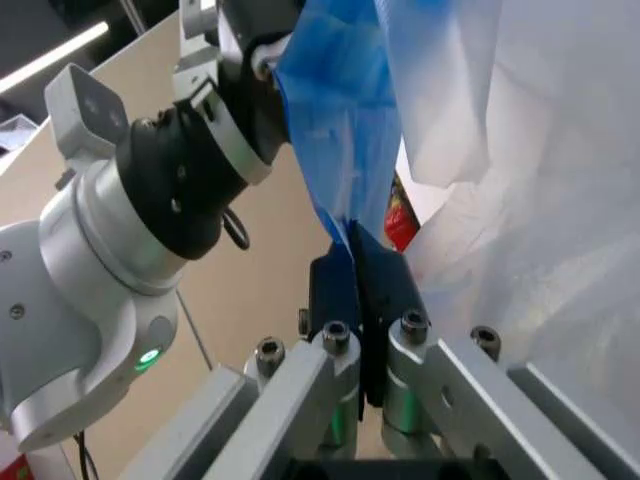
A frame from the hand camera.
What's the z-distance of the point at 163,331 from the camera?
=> 198 millimetres
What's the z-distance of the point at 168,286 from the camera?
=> 201 millimetres
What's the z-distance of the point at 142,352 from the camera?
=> 188 millimetres
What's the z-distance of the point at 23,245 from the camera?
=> 181 millimetres
